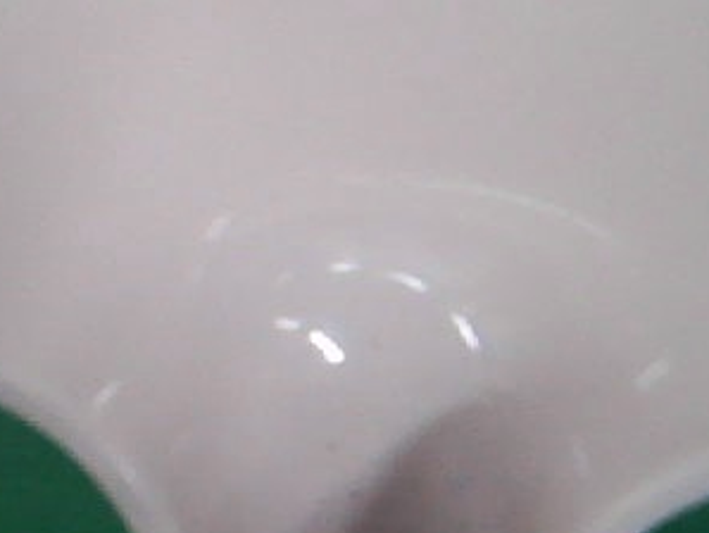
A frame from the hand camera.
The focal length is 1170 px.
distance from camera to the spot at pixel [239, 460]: 111 millimetres
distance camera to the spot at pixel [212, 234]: 117 millimetres
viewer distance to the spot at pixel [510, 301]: 115 millimetres
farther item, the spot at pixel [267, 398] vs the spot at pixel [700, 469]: The spot at pixel [700, 469]
